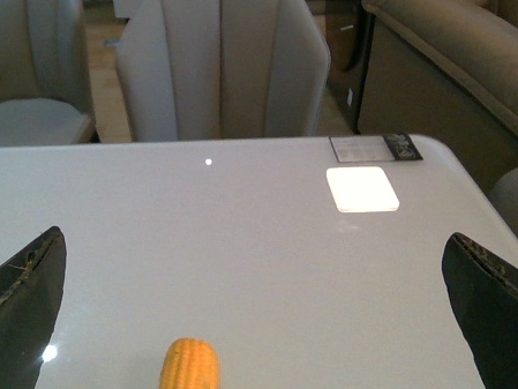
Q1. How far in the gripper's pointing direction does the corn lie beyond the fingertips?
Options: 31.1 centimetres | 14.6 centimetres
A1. 14.6 centimetres

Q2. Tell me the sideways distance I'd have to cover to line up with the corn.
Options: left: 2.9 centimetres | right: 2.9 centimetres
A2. left: 2.9 centimetres

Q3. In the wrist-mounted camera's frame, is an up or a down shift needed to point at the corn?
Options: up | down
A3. down

